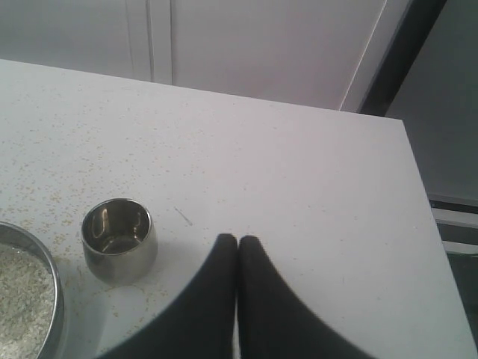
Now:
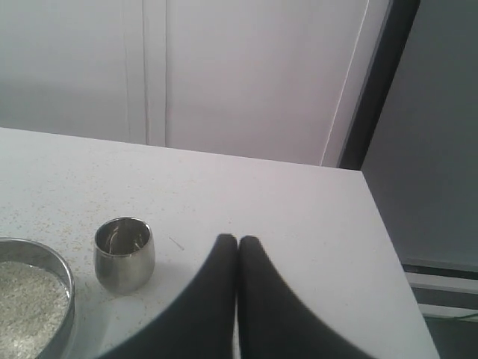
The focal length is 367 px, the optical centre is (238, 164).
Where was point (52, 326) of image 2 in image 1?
[39, 328]
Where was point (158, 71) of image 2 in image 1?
out of view
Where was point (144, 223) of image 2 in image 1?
[142, 205]
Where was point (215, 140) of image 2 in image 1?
[228, 66]
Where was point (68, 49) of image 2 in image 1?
out of view
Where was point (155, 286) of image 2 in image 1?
[159, 273]
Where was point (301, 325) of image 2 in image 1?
on the gripper
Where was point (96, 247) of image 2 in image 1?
[84, 242]
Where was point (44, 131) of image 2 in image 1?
[33, 49]
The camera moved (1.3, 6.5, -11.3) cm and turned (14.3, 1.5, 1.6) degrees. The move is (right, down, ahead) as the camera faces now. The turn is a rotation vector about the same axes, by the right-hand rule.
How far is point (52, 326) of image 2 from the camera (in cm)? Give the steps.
Match in image 1: (39, 328)
Lens distortion: small
Corrected for the turn = (39, 328) rotated by (-14.3, -1.5, -1.6) degrees = (-2, 466)
Parallax in y = 466 - 326 = 140 px
Pixels from centre = 466 - 164 = 302 px
Depth = (focal length * move down - pixels from centre * move ahead) / parallax = (367 * 6.5 - 302 * (-11.3)) / 140 = (2385.5 - (-3412.6)) / 140 = 5798.1 / 140 = 41.4 cm
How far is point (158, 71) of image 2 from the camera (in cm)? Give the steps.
Match in image 1: out of view, so can't triangulate
Estimated depth ~ 103.8 cm
